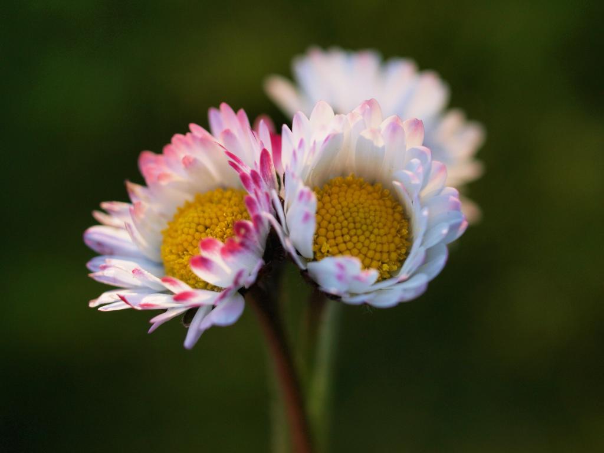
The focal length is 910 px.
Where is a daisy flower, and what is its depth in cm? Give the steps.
Pixel: (185, 229)
Endpoints: (151, 330), (245, 115)
Apparent span = √((245 − 151)² + (330 − 115)²) = 235 px
Actual span ≈ 1.7 cm
Distance from the camera = focal length × actual span ÷ apparent span = 910 × 1.7 ÷ 235 = 6.6 cm
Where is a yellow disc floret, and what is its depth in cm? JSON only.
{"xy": [360, 224], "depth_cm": 6.4}
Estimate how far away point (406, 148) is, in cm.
6.3
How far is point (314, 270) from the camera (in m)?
0.061
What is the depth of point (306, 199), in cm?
5.9
